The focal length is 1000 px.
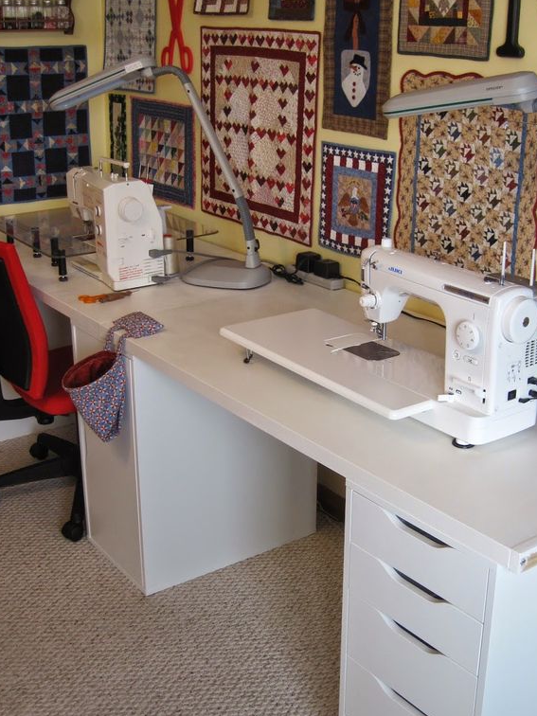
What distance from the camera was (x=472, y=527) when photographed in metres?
1.58

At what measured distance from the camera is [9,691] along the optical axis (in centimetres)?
238

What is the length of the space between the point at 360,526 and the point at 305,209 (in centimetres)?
132

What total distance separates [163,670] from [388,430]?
37.2 inches

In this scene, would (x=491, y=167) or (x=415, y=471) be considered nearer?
(x=415, y=471)

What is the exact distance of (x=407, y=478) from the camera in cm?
174

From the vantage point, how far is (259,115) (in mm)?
3017

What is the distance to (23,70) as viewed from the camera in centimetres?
359

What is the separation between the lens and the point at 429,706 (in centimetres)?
178

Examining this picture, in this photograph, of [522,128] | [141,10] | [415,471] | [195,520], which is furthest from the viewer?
[141,10]

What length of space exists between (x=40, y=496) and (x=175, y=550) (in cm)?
70

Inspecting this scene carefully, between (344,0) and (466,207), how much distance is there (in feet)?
2.25

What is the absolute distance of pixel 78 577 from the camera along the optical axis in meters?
2.80

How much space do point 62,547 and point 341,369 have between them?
4.32 feet

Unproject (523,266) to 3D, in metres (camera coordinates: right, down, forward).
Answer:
(0.59, -0.21, 2.29)

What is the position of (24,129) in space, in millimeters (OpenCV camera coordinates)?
(-896, -838, 3648)

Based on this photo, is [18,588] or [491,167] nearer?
[491,167]

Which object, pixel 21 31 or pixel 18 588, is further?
pixel 21 31

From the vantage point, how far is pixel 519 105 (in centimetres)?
181

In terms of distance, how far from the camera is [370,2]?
2544mm

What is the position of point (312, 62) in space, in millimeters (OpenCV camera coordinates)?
(122, -828, 2771)

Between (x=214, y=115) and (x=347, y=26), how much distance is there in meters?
0.71

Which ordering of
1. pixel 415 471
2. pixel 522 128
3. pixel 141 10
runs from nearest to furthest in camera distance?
pixel 415 471, pixel 522 128, pixel 141 10
